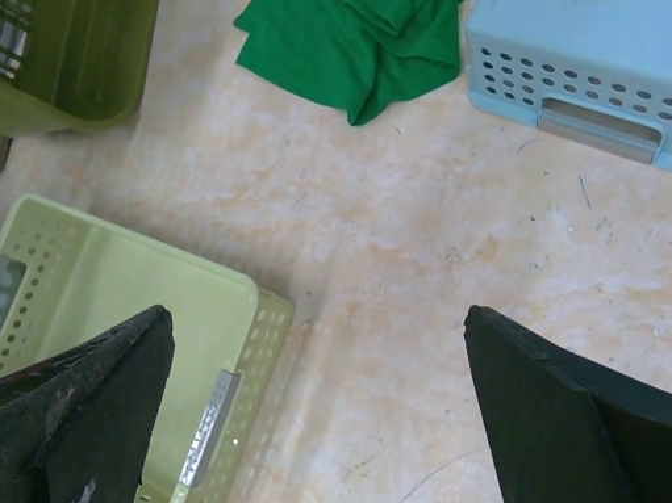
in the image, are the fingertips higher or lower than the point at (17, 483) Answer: higher
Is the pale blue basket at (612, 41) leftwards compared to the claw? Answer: no
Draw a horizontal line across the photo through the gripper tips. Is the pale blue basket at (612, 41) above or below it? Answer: above
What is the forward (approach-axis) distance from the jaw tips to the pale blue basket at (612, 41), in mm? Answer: 198
